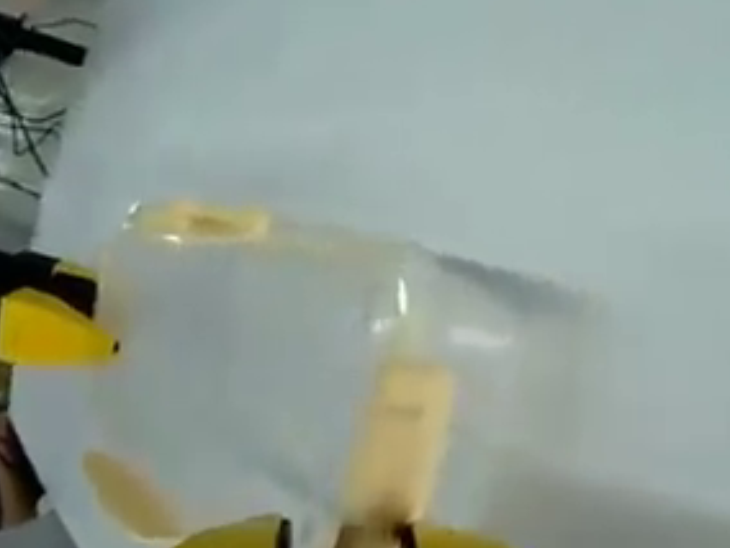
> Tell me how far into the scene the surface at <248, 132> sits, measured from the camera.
0.298 m from the camera.
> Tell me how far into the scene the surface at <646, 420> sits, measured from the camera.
0.138 m from the camera.
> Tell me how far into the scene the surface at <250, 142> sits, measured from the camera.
0.295 m from the camera.
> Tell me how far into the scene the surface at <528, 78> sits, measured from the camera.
0.183 m from the camera.
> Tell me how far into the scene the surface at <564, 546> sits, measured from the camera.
0.146 m from the camera.
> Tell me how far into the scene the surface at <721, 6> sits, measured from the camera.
0.135 m from the camera.
